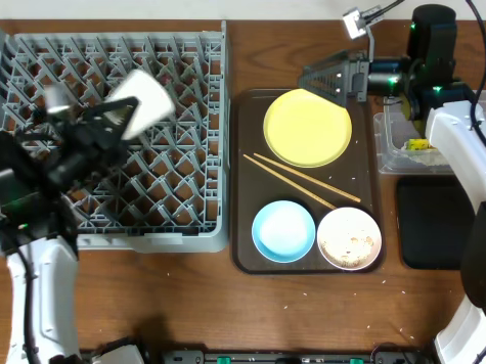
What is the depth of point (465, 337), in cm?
59.6
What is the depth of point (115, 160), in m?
0.693
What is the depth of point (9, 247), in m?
0.551
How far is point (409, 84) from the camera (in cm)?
66.2
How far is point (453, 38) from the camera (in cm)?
61.4
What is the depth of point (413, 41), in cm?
64.7
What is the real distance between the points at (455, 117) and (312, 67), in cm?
26.7
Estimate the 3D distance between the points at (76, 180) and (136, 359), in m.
0.271
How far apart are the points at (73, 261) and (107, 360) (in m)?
0.168
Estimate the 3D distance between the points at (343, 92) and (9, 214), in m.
0.467
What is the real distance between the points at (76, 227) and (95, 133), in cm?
12.6
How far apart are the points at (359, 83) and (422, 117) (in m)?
0.129
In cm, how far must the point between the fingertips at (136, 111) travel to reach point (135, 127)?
3.2
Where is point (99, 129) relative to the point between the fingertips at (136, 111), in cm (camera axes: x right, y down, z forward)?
-3.4, 3.2, -5.9
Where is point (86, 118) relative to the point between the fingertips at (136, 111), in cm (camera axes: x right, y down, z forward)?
-4.8, 1.9, -7.0
